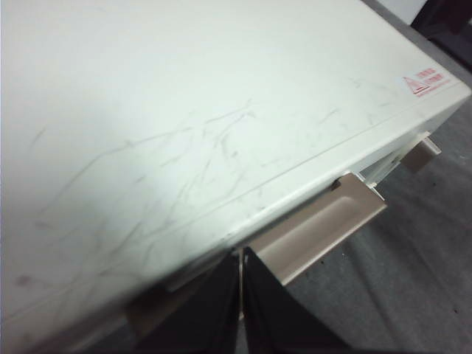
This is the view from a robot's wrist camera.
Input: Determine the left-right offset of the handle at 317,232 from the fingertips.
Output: Right 3.5cm.
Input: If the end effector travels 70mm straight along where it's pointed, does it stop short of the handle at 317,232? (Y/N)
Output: N.
